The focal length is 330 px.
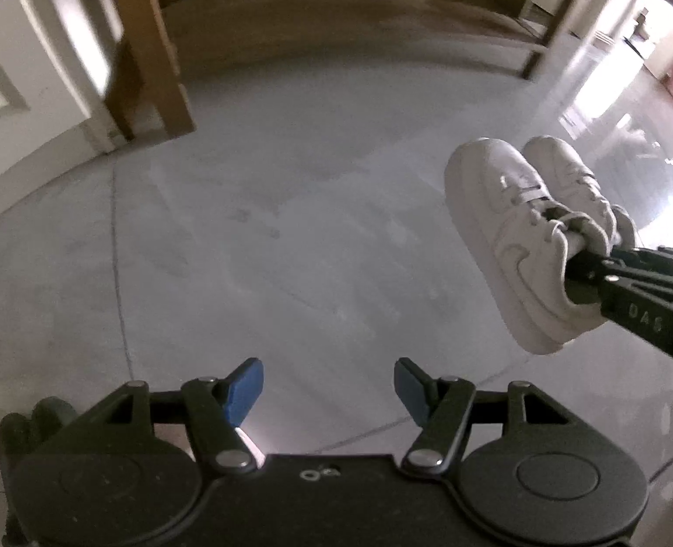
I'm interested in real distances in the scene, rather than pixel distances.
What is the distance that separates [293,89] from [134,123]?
235mm

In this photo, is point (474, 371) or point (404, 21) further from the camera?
point (404, 21)

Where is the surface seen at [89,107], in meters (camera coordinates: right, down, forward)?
(-0.297, -0.204, 0.271)

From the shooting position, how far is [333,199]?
13.89 inches

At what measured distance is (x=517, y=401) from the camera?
76mm

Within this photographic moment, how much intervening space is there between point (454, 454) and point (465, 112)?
498mm

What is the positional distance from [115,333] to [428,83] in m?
0.549

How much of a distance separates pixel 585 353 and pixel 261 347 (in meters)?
0.393

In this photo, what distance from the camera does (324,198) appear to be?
35.2 centimetres

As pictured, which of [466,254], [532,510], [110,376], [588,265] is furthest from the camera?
[466,254]

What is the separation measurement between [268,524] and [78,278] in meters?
0.389

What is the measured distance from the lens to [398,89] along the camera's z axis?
43.0 centimetres

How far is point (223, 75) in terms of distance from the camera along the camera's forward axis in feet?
1.360

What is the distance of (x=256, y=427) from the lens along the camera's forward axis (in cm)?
26.9

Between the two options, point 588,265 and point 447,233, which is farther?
point 447,233

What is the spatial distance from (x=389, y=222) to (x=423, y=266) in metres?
0.061

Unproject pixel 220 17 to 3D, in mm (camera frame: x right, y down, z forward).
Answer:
(-164, -371, 339)

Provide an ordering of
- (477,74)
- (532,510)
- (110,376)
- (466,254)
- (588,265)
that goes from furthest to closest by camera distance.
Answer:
(477,74), (466,254), (110,376), (588,265), (532,510)

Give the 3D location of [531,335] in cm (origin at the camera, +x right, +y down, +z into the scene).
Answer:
(10.7, 3.3, 15.4)

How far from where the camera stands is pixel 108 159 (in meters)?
0.351

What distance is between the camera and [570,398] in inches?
11.80

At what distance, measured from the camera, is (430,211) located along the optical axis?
0.360 metres

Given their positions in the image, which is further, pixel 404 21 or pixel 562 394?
pixel 404 21
